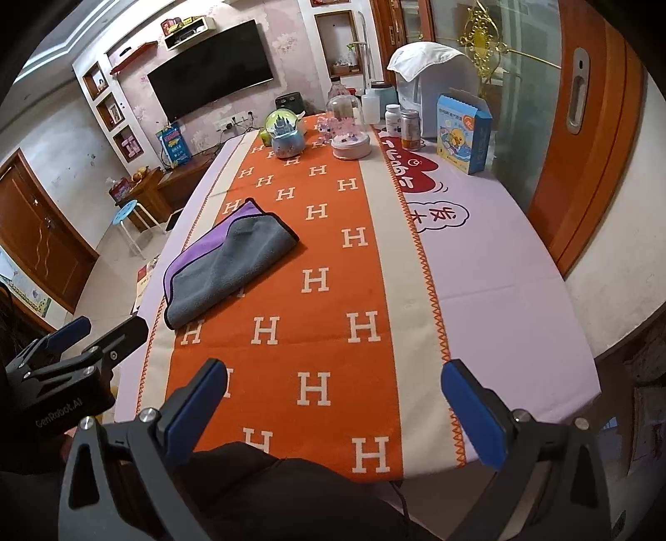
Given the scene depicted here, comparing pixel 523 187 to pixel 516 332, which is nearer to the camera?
pixel 516 332

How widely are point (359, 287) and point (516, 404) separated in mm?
291

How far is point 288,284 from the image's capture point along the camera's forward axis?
42.0cm

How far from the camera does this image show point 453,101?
411mm

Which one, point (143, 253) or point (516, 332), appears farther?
point (143, 253)

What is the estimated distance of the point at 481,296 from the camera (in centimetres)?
34.1

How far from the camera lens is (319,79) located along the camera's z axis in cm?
160.6

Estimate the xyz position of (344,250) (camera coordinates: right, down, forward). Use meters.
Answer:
(0.019, -0.062, 0.440)

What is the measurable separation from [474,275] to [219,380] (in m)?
0.384

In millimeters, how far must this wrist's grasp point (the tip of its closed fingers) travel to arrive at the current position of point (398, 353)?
215

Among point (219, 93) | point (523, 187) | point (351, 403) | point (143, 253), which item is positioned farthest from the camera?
point (143, 253)

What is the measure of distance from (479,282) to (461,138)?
35.7 centimetres

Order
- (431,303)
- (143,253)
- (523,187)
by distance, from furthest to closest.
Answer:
(143,253)
(523,187)
(431,303)

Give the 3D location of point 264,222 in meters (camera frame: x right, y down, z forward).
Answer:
(-0.144, -0.133, 0.505)

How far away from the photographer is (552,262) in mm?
342

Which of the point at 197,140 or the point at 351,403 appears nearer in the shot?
the point at 351,403

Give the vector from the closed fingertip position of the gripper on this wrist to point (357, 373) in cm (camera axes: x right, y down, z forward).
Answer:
(2.9, 7.6, 18.8)

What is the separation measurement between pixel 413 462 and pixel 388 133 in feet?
2.636

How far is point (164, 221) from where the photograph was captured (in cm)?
215.2

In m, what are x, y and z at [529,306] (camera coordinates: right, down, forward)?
(0.306, 0.032, 0.312)

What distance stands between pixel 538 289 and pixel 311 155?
65.7cm

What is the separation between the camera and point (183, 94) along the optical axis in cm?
149.8

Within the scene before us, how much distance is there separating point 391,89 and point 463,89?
30.9cm

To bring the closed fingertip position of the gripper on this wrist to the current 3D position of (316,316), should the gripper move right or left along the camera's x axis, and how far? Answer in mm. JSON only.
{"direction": "left", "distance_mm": 28}

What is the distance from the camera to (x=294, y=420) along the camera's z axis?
11.61 inches

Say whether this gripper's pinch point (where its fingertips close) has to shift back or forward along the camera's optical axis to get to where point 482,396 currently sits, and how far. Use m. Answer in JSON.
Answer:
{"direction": "back", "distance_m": 0.051}

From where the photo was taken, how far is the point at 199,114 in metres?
1.753
